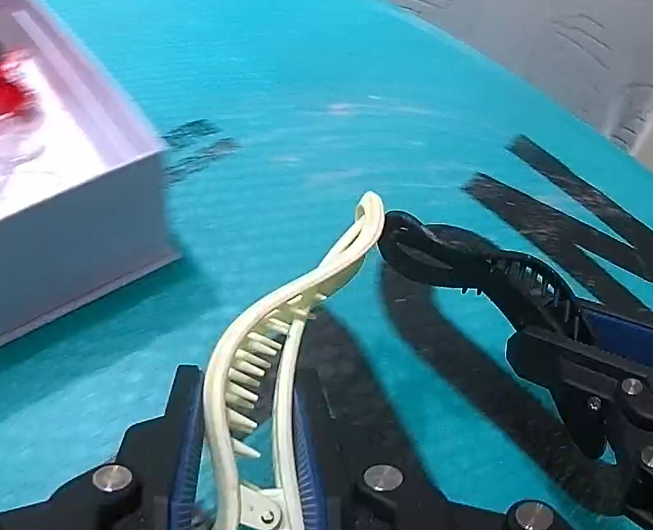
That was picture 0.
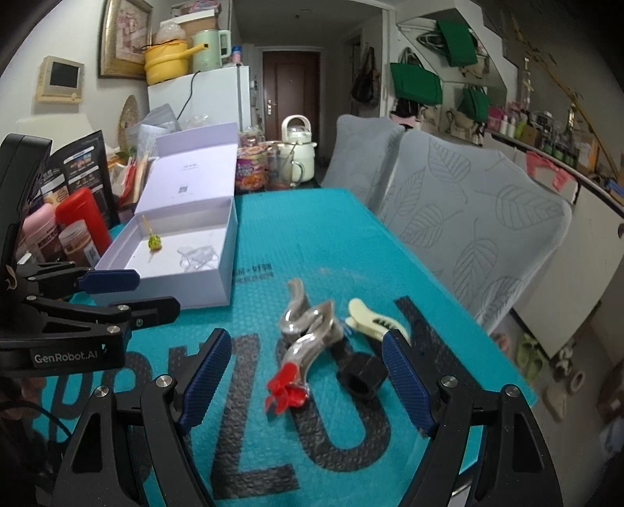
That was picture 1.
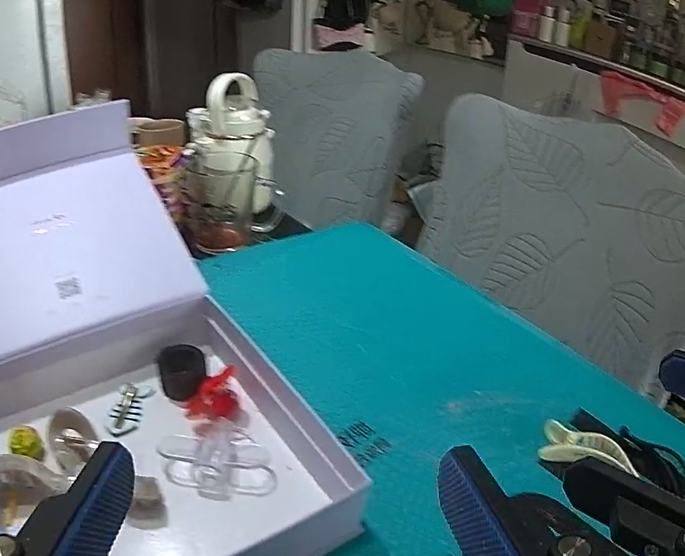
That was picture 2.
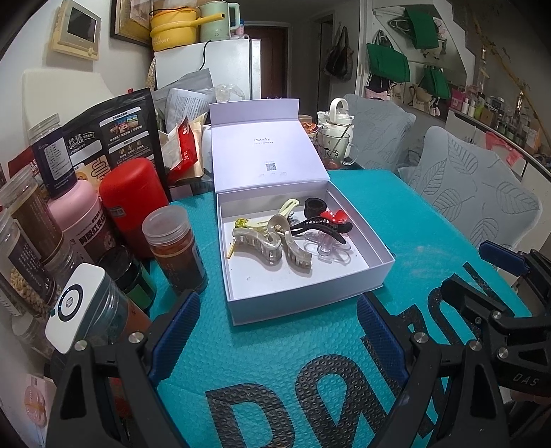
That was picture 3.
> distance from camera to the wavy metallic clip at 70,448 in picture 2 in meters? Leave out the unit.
0.265
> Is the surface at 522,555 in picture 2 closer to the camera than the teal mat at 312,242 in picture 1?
yes
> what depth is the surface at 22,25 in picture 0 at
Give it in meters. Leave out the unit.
0.250
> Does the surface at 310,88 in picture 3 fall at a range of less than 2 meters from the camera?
no
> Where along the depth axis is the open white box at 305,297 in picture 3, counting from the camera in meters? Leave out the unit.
0.243
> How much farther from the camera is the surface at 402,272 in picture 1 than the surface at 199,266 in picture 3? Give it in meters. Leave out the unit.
0.072
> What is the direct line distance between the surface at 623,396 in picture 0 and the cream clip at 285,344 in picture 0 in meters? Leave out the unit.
0.095
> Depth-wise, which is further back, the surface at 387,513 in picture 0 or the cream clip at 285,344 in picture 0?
cream clip at 285,344 in picture 0
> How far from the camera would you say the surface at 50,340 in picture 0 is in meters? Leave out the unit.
0.165
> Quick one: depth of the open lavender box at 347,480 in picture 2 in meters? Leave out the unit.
0.272
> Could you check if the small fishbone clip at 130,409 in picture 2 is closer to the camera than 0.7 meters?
yes
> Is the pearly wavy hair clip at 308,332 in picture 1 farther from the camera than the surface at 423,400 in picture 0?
yes
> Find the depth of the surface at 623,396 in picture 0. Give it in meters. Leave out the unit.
0.120
